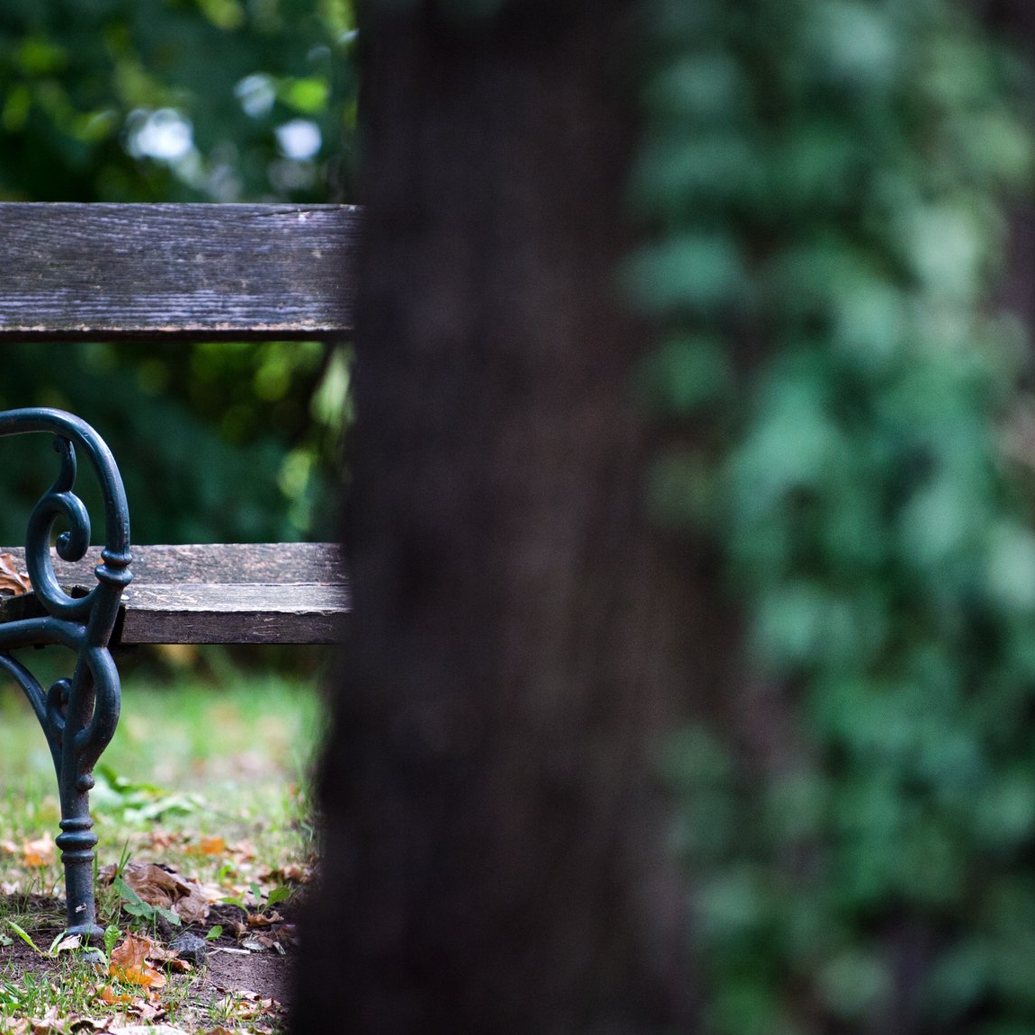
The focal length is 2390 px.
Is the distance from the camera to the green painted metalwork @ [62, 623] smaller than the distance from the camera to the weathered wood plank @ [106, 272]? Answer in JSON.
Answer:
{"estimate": true}
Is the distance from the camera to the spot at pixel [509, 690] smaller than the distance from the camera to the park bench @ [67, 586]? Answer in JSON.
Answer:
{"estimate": true}
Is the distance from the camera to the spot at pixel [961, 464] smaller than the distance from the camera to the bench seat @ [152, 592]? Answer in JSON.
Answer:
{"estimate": true}
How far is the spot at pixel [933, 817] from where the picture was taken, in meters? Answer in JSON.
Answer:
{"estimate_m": 1.671}
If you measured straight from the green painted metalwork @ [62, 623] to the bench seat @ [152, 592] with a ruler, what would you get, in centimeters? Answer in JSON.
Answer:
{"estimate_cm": 14.9}
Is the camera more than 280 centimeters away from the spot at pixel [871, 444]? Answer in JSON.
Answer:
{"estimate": false}
